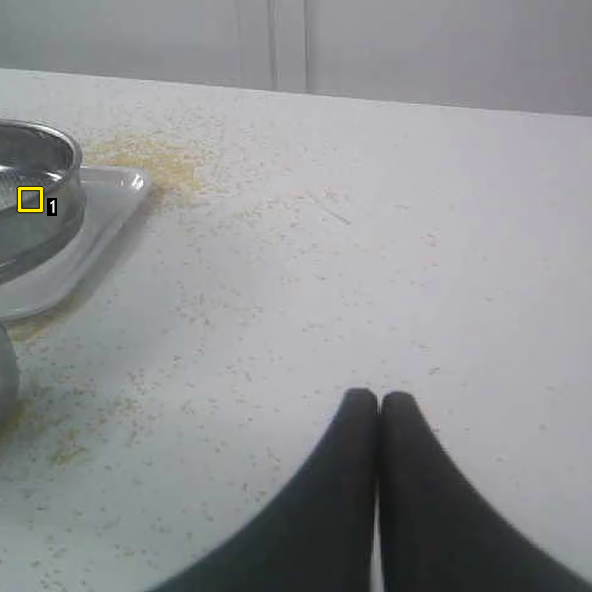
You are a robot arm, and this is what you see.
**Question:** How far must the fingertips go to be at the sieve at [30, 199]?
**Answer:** approx. 35.6 cm

